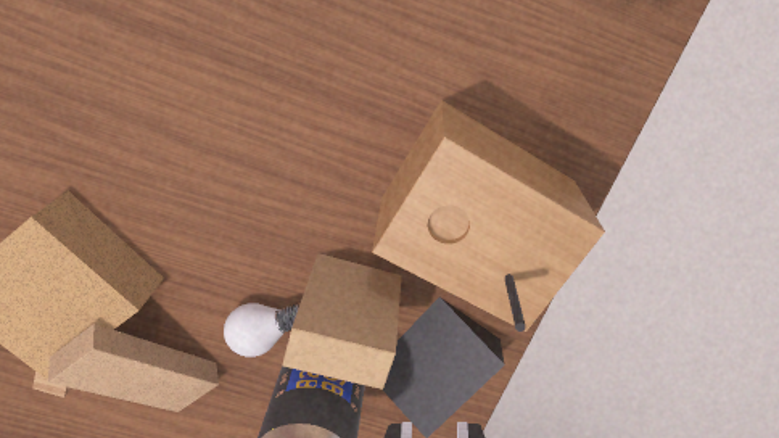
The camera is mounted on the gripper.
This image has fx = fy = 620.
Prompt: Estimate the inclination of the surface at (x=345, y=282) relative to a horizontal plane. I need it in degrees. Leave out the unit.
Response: 90

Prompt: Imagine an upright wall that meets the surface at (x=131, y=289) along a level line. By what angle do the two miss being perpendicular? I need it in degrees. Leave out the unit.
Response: 90

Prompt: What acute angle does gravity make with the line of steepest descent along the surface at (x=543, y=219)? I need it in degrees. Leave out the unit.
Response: 90

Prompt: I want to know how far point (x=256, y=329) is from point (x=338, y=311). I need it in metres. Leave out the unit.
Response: 0.077

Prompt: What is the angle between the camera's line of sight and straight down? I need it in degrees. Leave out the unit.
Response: 24

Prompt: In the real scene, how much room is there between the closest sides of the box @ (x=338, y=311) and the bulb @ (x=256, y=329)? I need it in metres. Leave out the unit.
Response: 0.007

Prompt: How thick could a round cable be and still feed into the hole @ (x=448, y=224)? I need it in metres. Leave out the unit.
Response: 0.023

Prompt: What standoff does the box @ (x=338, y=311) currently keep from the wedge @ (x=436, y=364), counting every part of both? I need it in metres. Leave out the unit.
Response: 0.022

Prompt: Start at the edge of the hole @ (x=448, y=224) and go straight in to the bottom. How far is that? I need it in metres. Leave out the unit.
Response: 0.005

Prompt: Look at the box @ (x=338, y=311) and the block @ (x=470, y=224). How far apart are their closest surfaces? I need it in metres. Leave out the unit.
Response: 0.044

